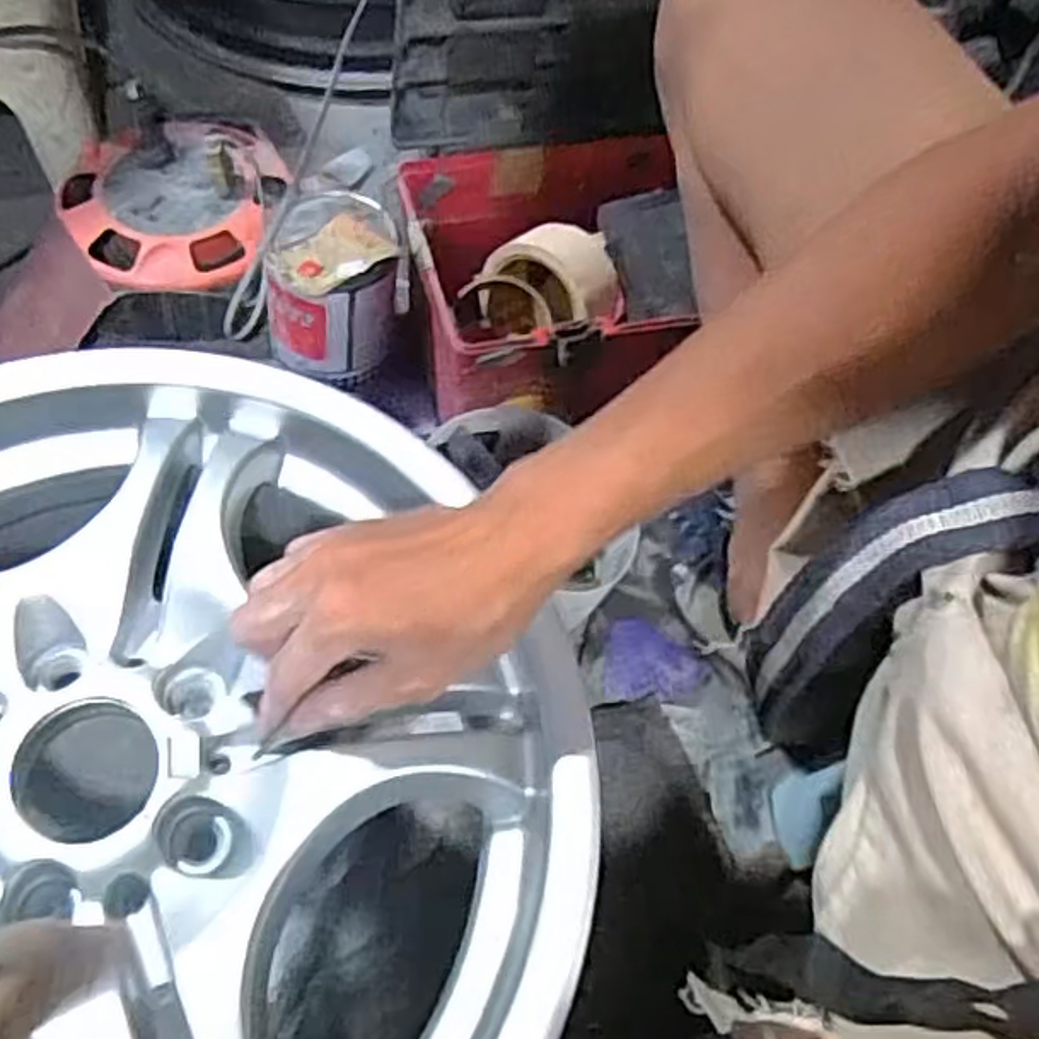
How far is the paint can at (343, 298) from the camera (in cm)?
77.7
